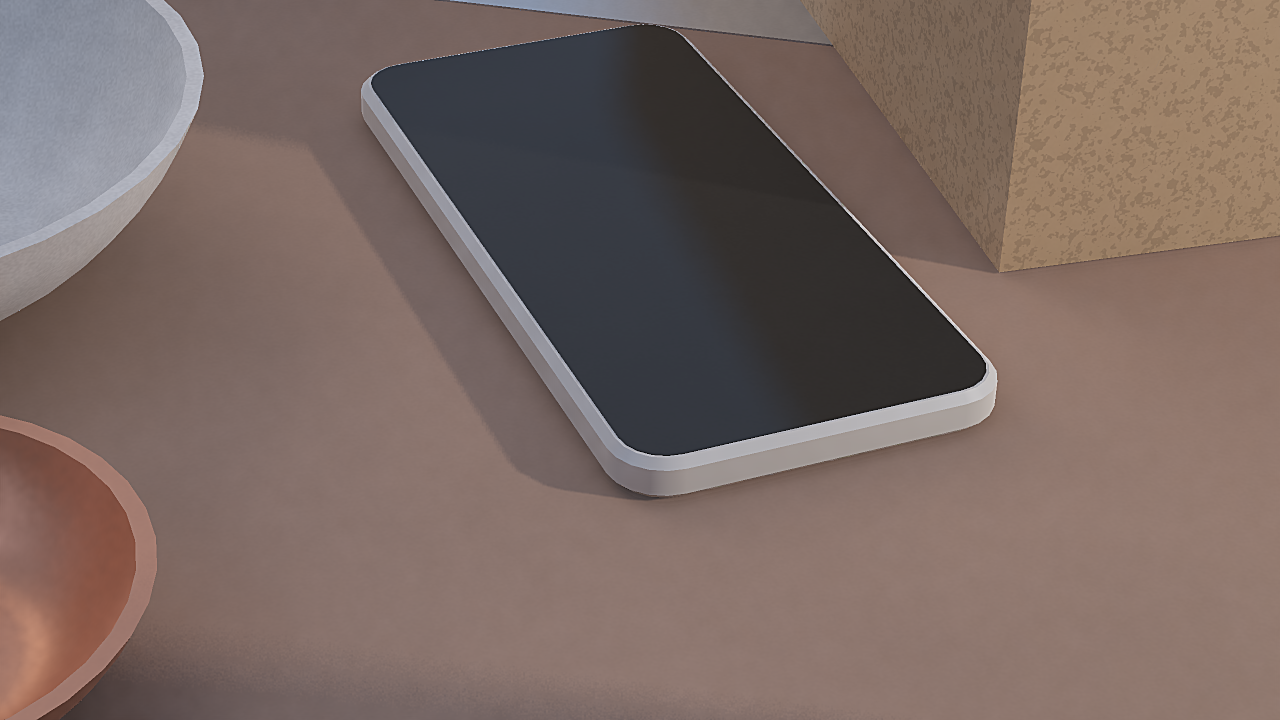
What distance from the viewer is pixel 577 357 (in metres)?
0.45

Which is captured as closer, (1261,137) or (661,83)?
(1261,137)

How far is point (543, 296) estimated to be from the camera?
0.47 m

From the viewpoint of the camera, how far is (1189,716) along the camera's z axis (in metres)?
0.39

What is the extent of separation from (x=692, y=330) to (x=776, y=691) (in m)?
0.09

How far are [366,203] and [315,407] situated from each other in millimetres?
68

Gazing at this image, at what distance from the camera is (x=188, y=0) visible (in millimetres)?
578

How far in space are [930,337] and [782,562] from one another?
0.198 ft

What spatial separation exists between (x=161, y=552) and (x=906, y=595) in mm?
117

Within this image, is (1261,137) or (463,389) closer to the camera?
(463,389)

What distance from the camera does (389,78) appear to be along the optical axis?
20.99 inches

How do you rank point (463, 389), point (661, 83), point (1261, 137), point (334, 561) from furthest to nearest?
point (661, 83) > point (1261, 137) > point (463, 389) > point (334, 561)

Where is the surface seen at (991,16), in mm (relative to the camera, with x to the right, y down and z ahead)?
(63, -62, 480)

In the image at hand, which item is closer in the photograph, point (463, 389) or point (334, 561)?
point (334, 561)

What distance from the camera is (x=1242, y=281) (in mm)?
493

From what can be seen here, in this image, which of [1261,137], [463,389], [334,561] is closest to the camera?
[334,561]

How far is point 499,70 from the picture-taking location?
537 millimetres

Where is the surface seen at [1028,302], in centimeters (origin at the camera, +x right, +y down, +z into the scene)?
(7.1, -1.0, 48.5)

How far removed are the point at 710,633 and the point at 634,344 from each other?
0.07m

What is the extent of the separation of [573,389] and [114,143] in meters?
0.11

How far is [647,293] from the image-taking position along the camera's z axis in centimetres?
46.9

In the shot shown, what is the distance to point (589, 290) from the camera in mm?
469

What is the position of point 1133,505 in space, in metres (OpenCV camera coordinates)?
(0.081, 0.024, 0.434)
